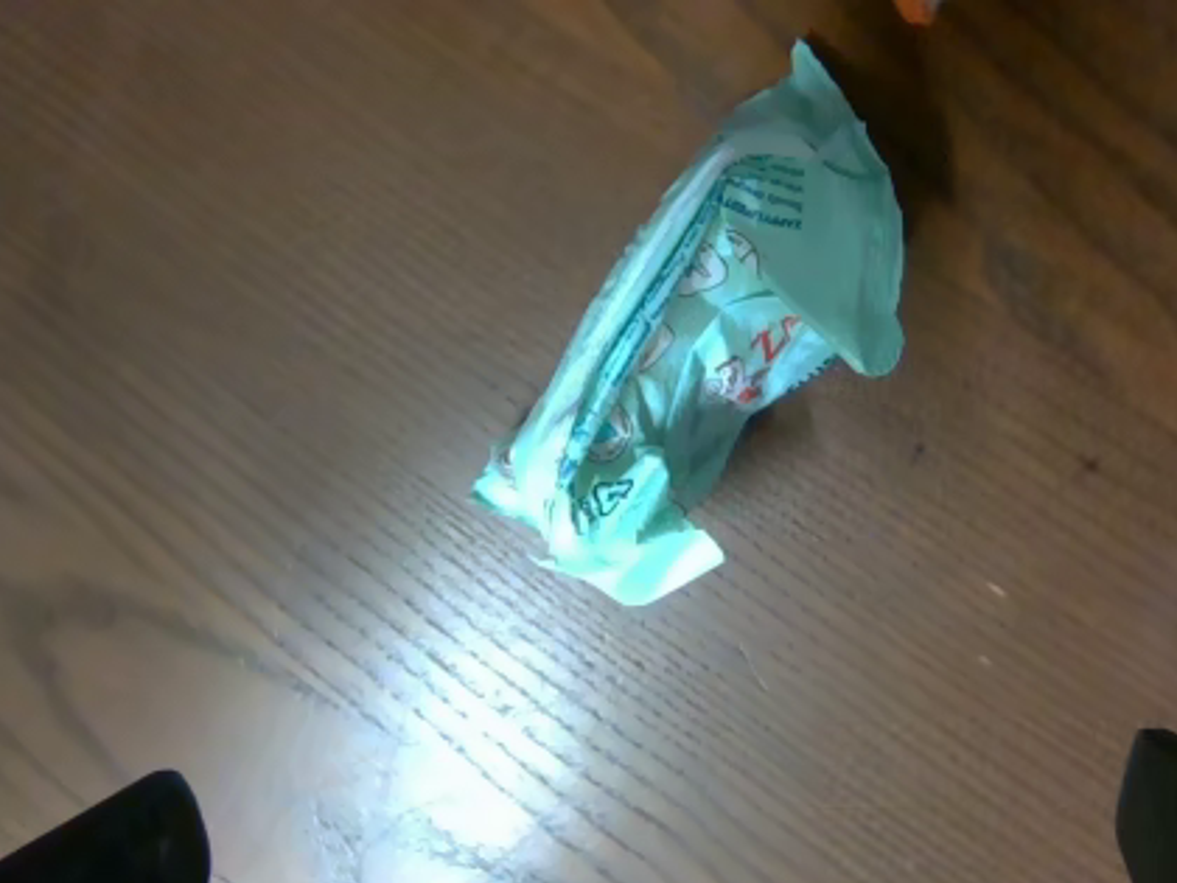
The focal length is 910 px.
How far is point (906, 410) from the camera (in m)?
0.210
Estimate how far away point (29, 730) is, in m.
0.275
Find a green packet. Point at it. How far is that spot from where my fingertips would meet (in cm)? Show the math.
Where the fingertips would meet: pixel (634, 834), depth ≈ 9.5 cm
Green packet: pixel (685, 351), depth ≈ 18.4 cm
Forward = object depth − fingertip depth = 18.4 − 9.5 = 8.9 cm
Right of the fingertips ≈ 1.0 cm
Down from the fingertips ≈ -6.5 cm
Straight-line distance = √(forward² + right² + down²) = √(8.9² + 1.0² + (-6.5)²) = 11.1 cm
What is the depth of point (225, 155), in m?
0.226
